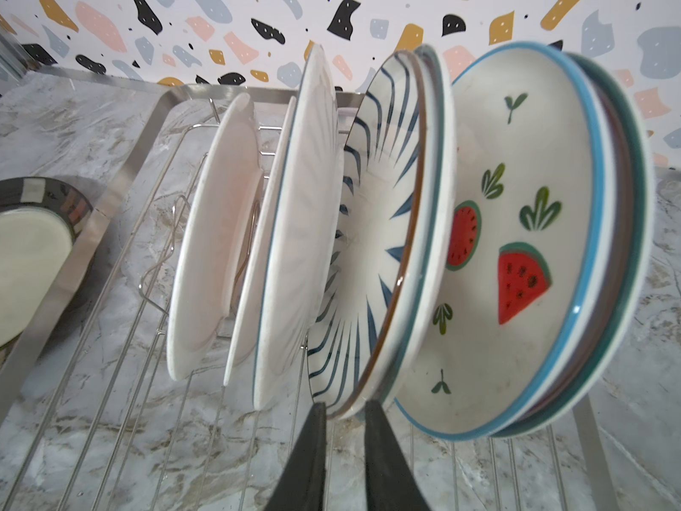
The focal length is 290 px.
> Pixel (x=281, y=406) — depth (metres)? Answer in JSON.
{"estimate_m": 0.248}
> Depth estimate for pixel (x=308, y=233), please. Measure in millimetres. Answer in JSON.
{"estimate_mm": 117}
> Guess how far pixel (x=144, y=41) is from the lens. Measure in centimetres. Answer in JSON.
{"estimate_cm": 41.8}
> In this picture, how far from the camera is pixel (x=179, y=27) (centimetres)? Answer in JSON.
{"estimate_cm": 38.7}
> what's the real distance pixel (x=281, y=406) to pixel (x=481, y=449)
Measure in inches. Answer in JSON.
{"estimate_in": 6.6}
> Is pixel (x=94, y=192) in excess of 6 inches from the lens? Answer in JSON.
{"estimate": true}
